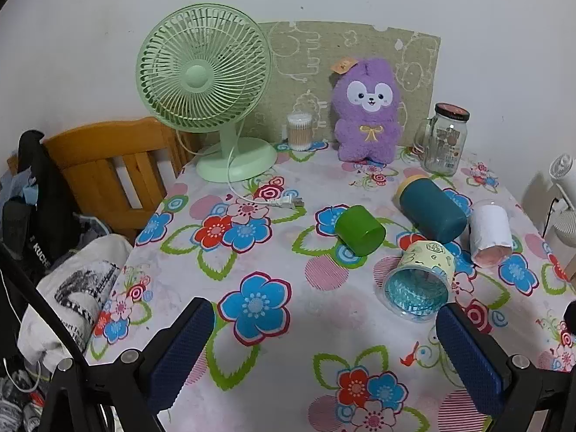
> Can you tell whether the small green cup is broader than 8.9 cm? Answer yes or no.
no
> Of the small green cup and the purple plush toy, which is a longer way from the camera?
the purple plush toy
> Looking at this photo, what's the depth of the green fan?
roughly 29.2 cm
